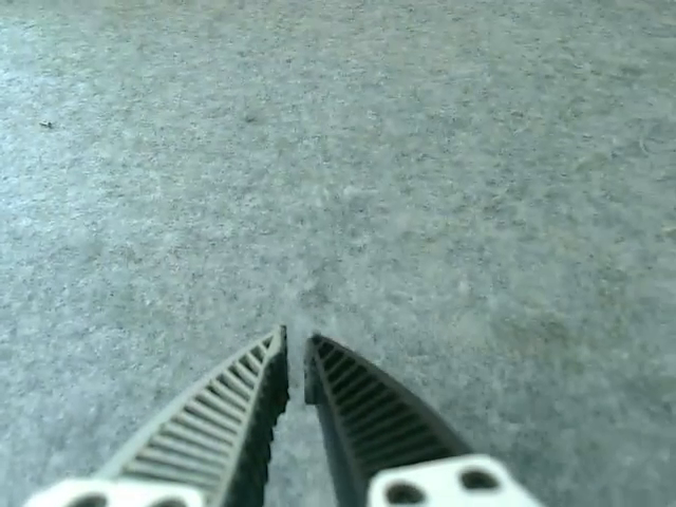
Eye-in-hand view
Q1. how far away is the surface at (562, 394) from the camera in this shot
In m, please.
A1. ~0.168 metres

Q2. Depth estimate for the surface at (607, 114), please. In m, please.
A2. ~0.235 metres

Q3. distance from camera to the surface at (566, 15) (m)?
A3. ~0.278 metres

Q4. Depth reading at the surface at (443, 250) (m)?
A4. ~0.203 metres

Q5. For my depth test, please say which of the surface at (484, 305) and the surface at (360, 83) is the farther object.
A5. the surface at (360, 83)

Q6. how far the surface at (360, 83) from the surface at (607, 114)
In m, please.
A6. ~0.126 metres

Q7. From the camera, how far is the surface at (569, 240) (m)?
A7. ~0.200 metres

